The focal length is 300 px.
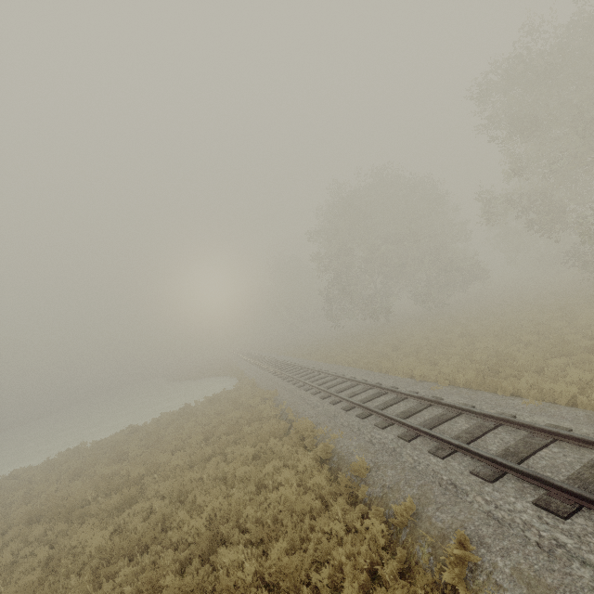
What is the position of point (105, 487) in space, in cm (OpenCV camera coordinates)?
(-764, 760, 1184)

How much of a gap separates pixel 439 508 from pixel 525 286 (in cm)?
3448

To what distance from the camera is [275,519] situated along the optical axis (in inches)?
289

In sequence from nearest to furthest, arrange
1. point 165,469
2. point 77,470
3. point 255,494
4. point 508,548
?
1. point 508,548
2. point 255,494
3. point 165,469
4. point 77,470

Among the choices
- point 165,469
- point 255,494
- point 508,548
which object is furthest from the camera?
point 165,469

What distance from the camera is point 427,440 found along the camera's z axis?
7.80 m

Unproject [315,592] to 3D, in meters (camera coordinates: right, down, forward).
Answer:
(0.30, 4.89, 4.91)

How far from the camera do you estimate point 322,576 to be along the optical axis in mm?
5102

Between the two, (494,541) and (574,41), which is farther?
(574,41)

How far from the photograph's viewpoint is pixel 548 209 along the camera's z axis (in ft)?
63.4

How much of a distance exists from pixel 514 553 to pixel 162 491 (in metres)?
10.4

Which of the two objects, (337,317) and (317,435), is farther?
(337,317)

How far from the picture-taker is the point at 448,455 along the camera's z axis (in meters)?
6.86

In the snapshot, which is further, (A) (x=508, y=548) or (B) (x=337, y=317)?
(B) (x=337, y=317)

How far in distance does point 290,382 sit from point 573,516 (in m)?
15.7

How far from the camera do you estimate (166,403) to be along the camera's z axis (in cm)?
3253

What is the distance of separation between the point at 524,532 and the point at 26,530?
1402cm

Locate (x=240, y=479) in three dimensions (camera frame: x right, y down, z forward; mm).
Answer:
(-1798, 5838, 9508)

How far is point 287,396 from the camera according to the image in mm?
16750

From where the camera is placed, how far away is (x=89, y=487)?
1232 cm

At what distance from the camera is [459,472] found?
621 cm
